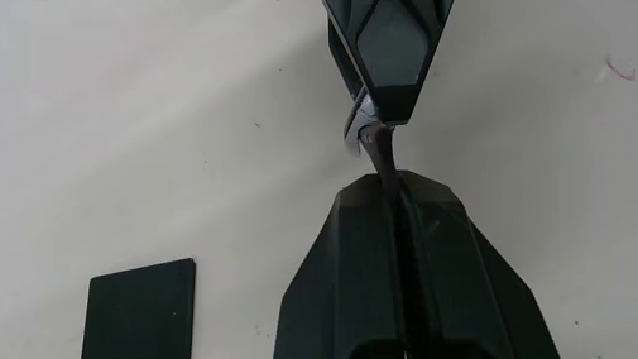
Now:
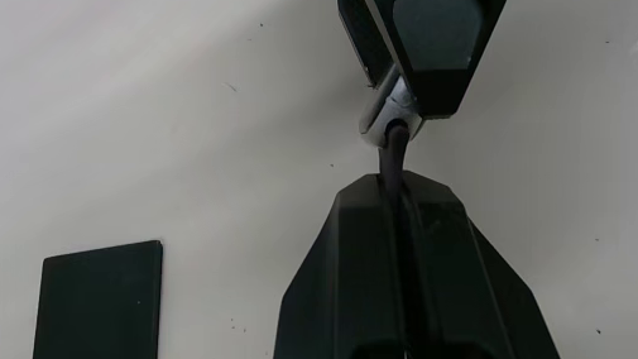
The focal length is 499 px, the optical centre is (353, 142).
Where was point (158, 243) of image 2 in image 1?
[191, 261]
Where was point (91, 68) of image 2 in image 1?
[132, 112]
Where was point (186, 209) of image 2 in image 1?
[215, 231]
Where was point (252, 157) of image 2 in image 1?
[272, 183]
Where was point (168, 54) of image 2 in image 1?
[199, 98]
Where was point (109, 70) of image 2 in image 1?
[148, 112]
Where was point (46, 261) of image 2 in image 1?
[92, 280]
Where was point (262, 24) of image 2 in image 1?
[280, 69]
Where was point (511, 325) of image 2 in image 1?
on the gripper
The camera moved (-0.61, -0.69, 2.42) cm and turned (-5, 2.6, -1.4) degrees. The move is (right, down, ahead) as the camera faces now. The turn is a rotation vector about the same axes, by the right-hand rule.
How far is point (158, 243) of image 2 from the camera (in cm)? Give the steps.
In image 1: (191, 261)
Lens distortion: small
Without the rotation = (191, 261) rotated by (5, -2.6, 1.4) degrees = (166, 213)
Parallax in y = 213 - 243 = -30 px
Pixels from centre = 213 - 142 = 71 px
Depth = (focal length * move down - pixels from centre * move ahead) / parallax = (499 * (-0.69) - 71 * 2.42) / (-30) = (-344.31 - 171.82) / (-30) = -516.13 / (-30) = 17.2 cm
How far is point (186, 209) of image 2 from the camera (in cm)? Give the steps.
In image 1: (215, 231)
Lens distortion: small
Without the rotation = (215, 231) rotated by (5, -2.6, 1.4) degrees = (190, 184)
Parallax in y = 184 - 209 = -25 px
Pixels from centre = 184 - 142 = 42 px
Depth = (focal length * move down - pixels from centre * move ahead) / parallax = (499 * (-0.69) - 42 * 2.42) / (-25) = (-344.31 - 101.64) / (-25) = -445.95 / (-25) = 17.8 cm
